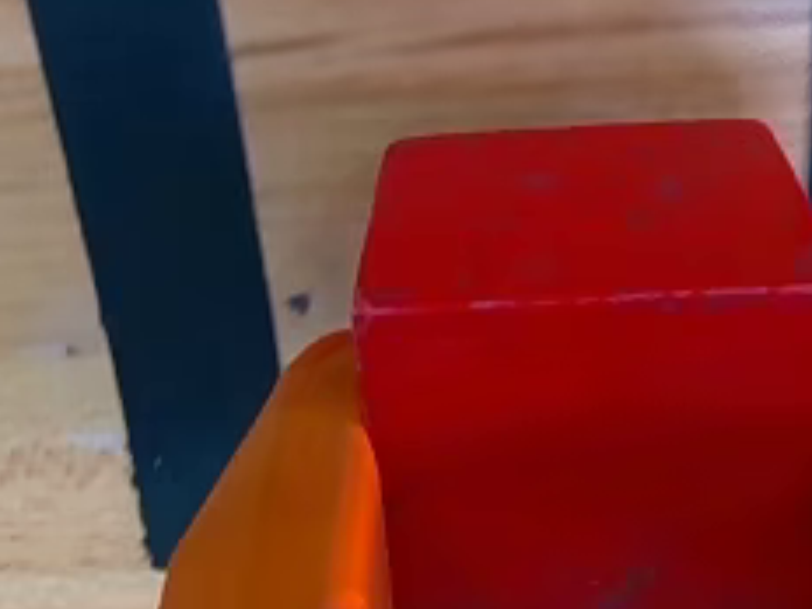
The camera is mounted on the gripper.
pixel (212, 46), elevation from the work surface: 0.0 cm
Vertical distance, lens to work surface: 14.1 cm
